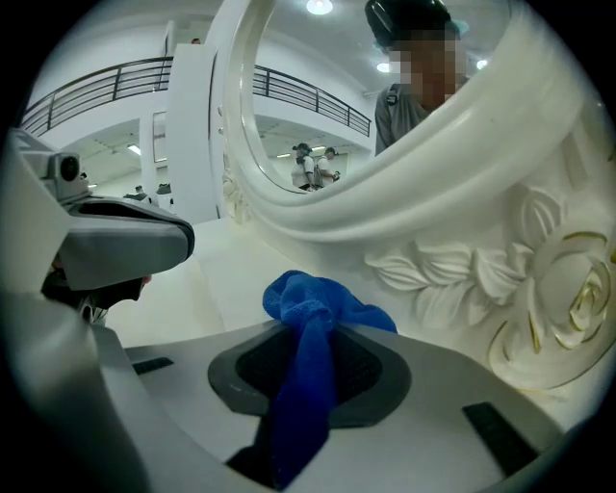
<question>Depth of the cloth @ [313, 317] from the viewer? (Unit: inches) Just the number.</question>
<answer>3.5</answer>
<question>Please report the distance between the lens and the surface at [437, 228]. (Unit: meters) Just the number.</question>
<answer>0.068</answer>
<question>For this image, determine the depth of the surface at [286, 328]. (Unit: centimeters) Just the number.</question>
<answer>8.6</answer>
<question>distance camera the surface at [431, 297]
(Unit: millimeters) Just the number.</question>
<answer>90</answer>
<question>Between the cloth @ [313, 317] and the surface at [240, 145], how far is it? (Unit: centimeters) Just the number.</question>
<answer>30.1</answer>
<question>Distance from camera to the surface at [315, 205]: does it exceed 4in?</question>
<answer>Yes.</answer>
